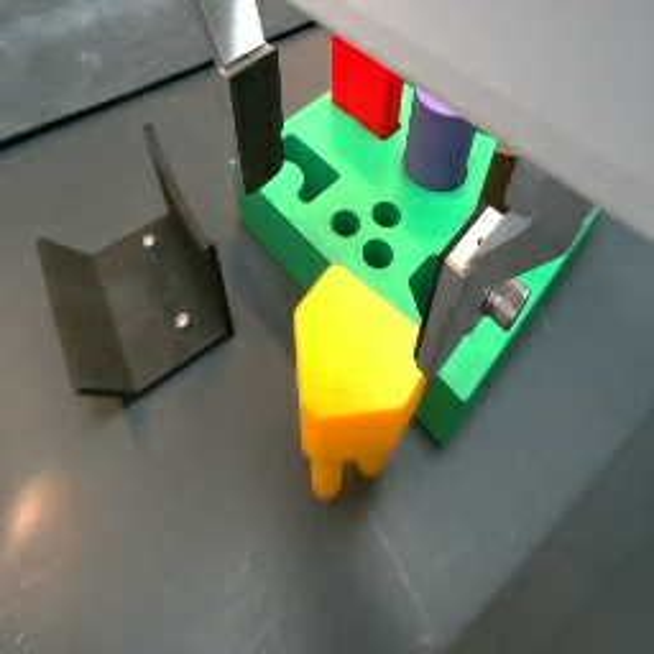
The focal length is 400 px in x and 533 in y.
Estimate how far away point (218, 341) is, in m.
0.30
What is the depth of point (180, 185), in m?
0.39
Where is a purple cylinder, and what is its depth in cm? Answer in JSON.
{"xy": [440, 141], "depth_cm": 28.2}
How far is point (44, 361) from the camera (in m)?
0.30
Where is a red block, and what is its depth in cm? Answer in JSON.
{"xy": [361, 88], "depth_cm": 32.8}
